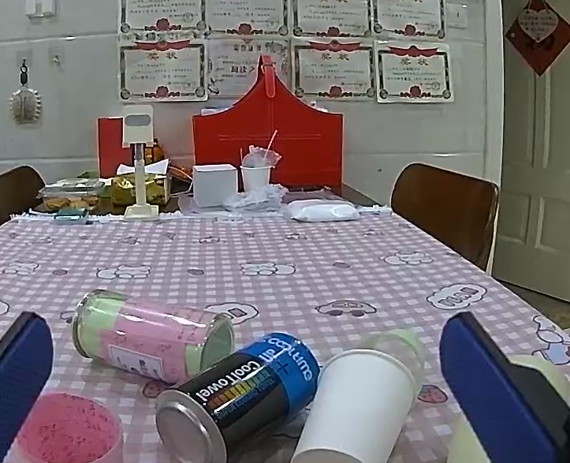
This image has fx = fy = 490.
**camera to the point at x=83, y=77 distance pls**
The distance from the camera to the point at x=83, y=77 is 1.37 m.

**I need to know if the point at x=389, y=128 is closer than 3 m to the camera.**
yep

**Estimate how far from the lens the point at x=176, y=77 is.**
In camera coordinates, the point at x=176, y=77 has a depth of 1.41 m.

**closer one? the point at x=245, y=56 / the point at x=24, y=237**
In the depth comparison of the point at x=245, y=56 and the point at x=24, y=237, the closer one is the point at x=24, y=237.

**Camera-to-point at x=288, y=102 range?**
The point at x=288, y=102 is at a depth of 1.28 m.

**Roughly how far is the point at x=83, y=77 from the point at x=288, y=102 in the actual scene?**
The estimated distance from the point at x=288, y=102 to the point at x=83, y=77 is 0.65 m.

